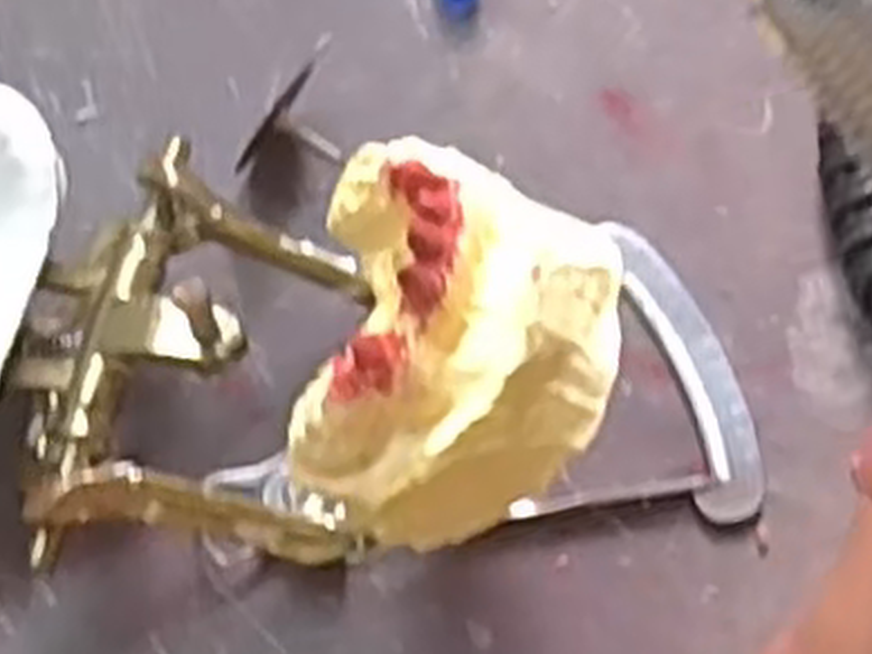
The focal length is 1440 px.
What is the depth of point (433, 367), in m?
0.185
